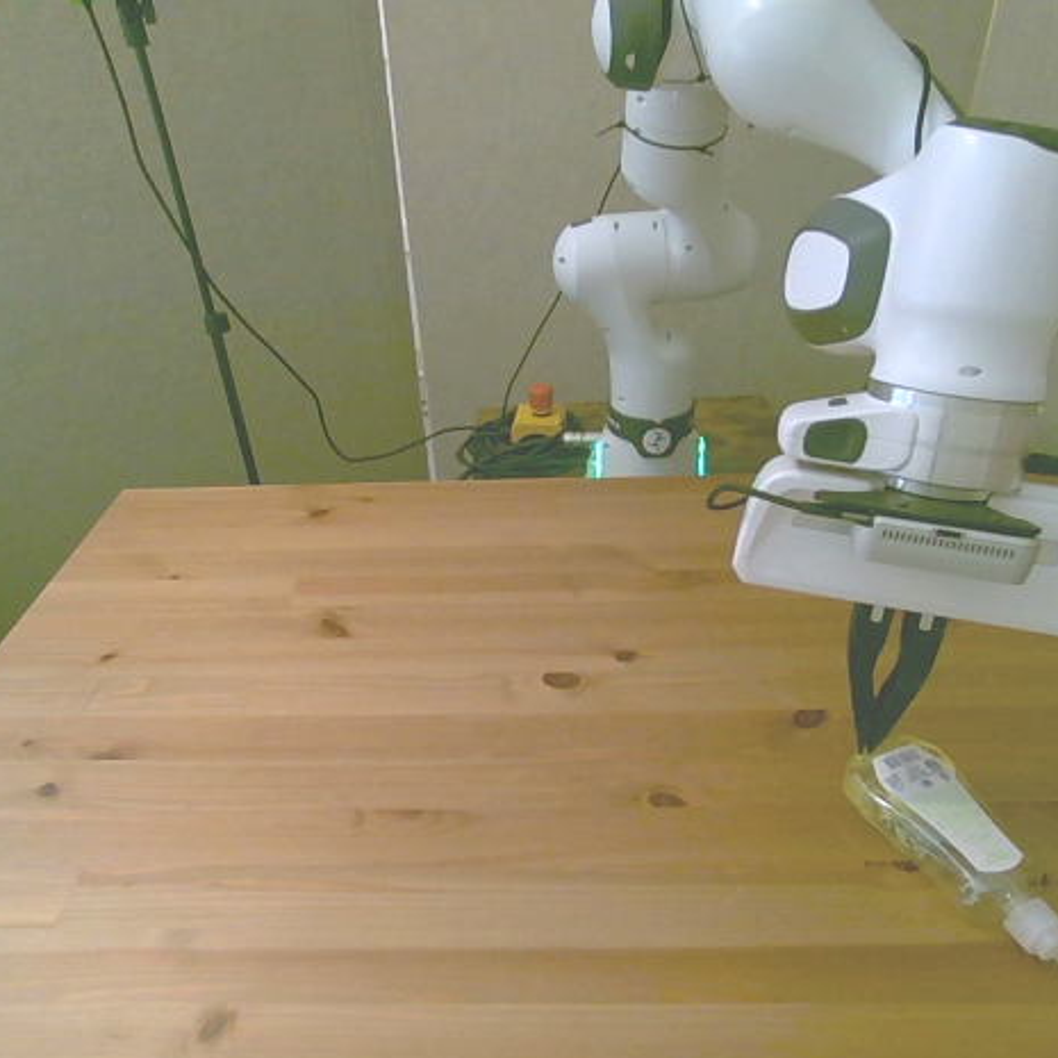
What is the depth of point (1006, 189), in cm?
41.9
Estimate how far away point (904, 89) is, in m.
0.605
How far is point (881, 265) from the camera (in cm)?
47.8
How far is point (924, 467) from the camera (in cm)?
46.4
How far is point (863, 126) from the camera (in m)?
0.632
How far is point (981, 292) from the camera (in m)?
0.431
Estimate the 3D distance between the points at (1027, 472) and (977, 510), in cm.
3.7
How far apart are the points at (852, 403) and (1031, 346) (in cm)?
8.9
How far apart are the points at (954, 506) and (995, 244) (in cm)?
13.2
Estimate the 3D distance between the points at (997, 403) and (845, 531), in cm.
10.2
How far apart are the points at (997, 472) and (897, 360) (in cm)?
7.6
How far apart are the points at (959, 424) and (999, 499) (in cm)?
5.9
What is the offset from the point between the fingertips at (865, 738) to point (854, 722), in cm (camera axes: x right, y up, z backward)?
-1.2, 1.2, 1.3
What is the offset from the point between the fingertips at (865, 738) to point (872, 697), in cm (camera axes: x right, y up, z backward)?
-0.4, 2.9, 2.0
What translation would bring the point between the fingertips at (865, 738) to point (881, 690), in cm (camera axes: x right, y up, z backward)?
0.4, 3.2, 1.5
